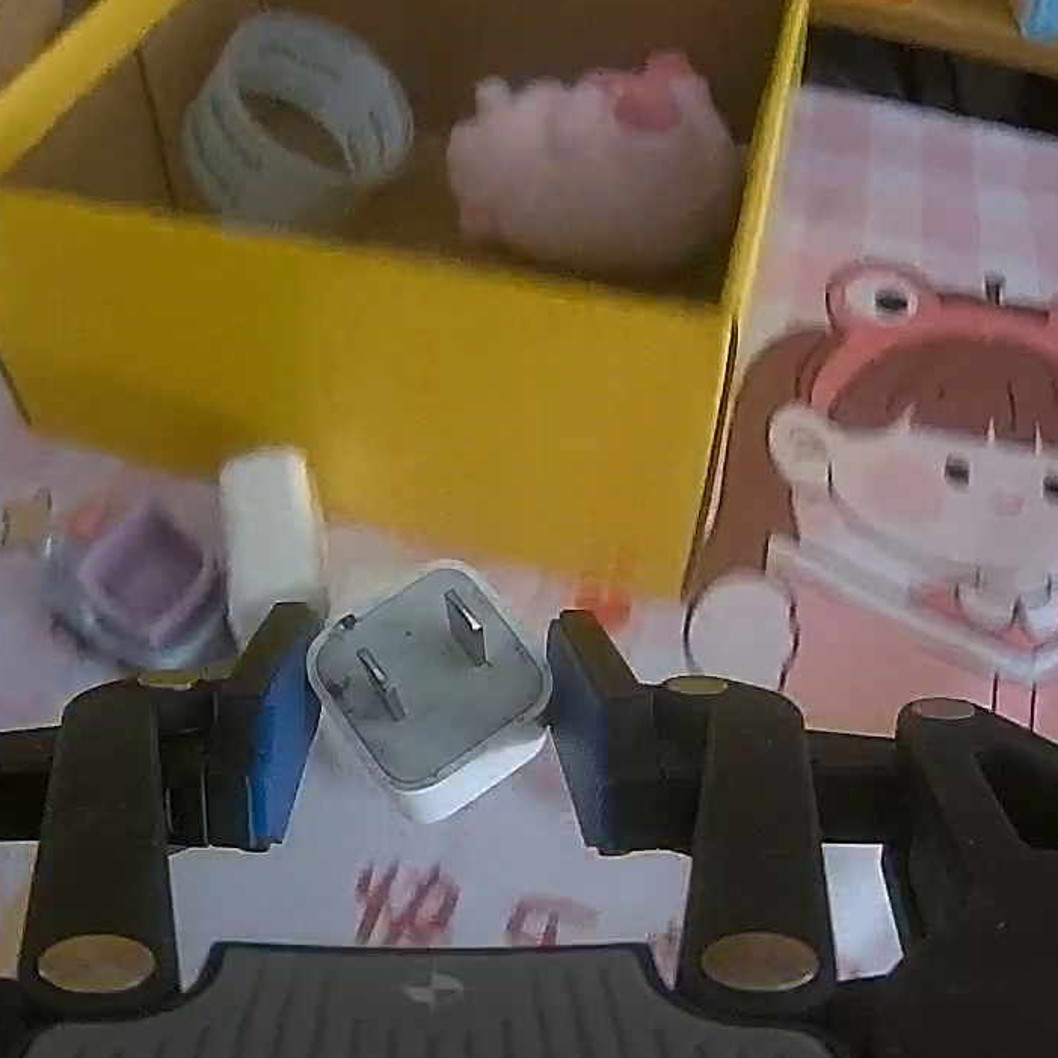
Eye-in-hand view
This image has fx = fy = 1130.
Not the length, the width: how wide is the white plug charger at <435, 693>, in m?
Something like 0.025 m.
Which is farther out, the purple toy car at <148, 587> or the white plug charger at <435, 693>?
The purple toy car, it's more distant.
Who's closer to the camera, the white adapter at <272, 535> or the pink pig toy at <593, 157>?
The white adapter is in front.
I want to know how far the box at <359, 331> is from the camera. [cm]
It's about 28.6 cm away.
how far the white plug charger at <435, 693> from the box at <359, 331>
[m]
They're about 0.165 m apart.
